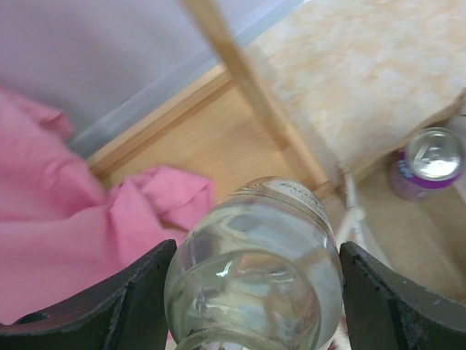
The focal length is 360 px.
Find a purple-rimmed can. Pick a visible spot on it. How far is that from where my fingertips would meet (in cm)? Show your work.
Where the fingertips would meet: pixel (259, 251), depth ~ 14.9 cm
Purple-rimmed can: pixel (428, 165), depth ~ 35.3 cm
Ahead = object depth - fingertip depth = 35.3 - 14.9 = 20.4 cm
Right of the fingertips ~ 16.9 cm
Down from the fingertips ~ -5.8 cm
Straight-line distance = sqrt(ahead**2 + right**2 + down**2) = sqrt(20.4**2 + 16.9**2 + (-5.8)**2) = 27.1 cm
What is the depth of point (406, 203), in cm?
45.7
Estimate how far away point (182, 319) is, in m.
0.10
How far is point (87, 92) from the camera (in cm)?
51.1
